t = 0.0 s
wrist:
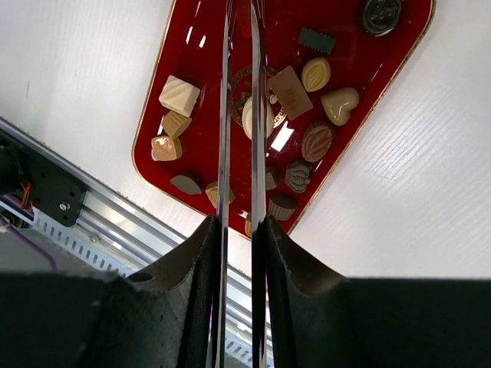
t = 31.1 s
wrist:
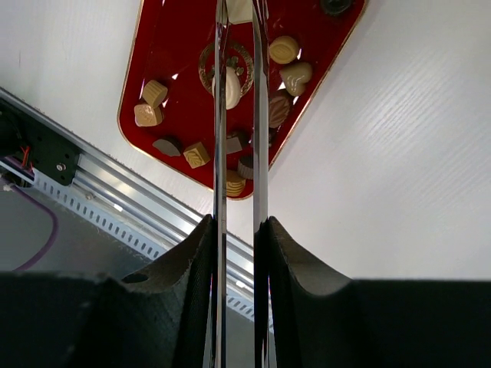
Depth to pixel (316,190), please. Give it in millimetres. 321
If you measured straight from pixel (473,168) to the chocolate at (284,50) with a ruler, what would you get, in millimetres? 201
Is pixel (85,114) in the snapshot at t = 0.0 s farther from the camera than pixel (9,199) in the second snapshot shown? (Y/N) N
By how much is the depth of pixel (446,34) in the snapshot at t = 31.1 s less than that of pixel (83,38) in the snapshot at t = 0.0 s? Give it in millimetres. 45
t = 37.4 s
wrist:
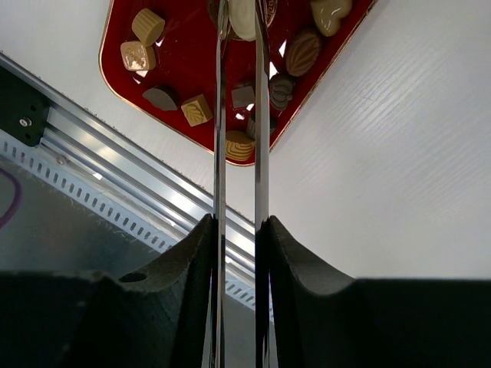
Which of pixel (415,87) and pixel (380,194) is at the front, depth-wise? pixel (415,87)
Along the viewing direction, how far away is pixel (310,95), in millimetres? 231
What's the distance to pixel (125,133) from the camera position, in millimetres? 312
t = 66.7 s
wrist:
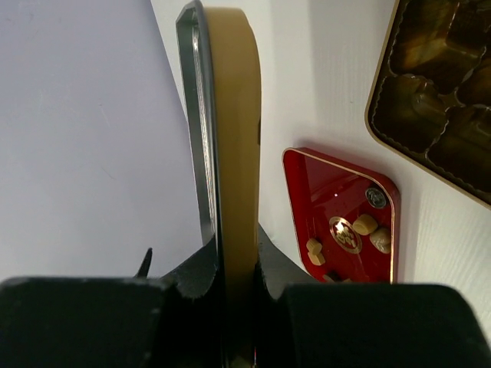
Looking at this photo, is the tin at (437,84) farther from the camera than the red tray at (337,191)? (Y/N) N
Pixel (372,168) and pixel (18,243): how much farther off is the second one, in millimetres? 371
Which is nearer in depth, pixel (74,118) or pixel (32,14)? pixel (32,14)
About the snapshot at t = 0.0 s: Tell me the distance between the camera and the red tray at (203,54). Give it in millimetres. 245
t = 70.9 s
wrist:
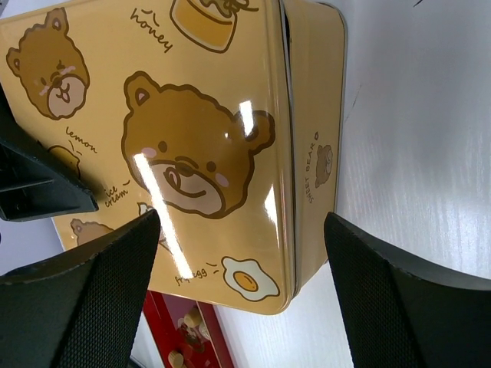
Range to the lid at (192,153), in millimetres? 150
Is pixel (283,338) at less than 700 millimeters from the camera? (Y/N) Y
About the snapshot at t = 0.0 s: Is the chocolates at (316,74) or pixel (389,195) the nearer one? chocolates at (316,74)
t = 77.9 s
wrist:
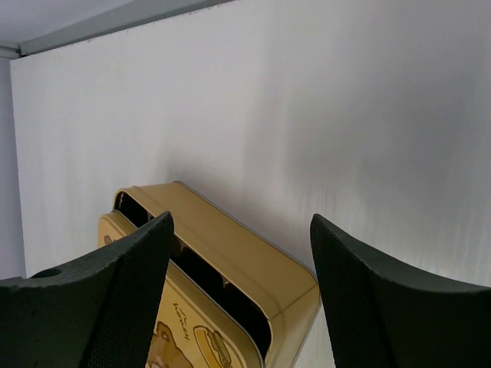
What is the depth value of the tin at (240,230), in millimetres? 232
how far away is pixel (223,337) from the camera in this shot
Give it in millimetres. 167
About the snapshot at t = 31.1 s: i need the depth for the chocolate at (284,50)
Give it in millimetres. 244
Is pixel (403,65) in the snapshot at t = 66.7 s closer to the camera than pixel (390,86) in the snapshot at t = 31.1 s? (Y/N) Y
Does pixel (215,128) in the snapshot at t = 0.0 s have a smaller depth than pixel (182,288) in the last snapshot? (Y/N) N
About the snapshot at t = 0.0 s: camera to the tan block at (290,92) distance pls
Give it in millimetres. 225
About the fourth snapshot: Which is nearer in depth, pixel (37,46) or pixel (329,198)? pixel (329,198)
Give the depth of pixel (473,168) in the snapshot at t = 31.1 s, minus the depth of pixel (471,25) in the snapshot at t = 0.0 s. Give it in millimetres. 73
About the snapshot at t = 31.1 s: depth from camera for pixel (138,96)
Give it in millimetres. 311
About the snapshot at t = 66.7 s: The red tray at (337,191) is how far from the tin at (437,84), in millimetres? 205
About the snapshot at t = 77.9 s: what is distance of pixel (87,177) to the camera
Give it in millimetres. 424
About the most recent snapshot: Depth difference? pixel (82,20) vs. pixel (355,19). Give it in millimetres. 231
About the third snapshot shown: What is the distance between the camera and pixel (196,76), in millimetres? 260
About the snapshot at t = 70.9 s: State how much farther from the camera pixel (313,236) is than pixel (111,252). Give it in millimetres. 93
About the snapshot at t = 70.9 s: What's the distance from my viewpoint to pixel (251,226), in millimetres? 152
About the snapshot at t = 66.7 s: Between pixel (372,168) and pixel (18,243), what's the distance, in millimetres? 757
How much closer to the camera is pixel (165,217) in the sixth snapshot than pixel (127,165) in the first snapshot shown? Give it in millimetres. 180
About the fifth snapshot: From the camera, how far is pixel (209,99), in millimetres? 135
